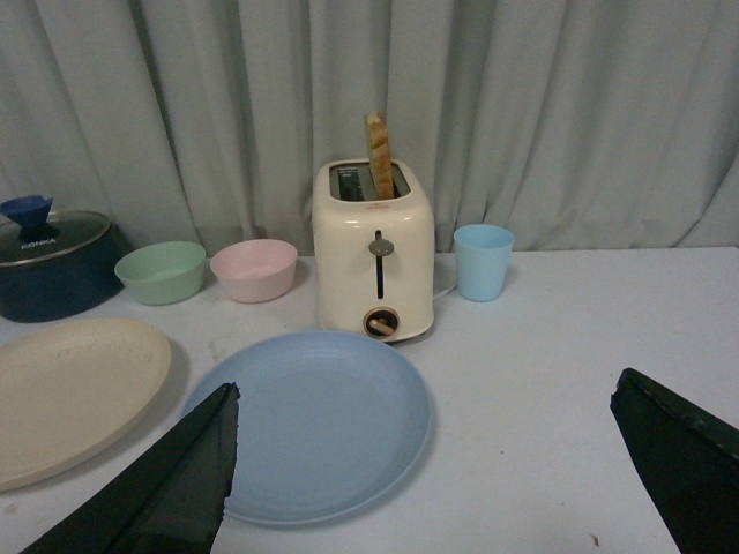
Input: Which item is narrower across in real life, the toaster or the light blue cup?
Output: the light blue cup
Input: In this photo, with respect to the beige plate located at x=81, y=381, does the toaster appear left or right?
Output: right
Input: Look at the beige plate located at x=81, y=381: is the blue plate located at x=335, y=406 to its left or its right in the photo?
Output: right
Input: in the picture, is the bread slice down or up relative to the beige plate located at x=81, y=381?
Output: up
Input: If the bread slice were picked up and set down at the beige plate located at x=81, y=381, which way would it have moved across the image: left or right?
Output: left
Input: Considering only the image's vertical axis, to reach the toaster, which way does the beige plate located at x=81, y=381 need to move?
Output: up
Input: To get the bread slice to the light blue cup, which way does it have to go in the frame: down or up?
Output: down
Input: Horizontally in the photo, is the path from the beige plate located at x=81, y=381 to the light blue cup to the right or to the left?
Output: right
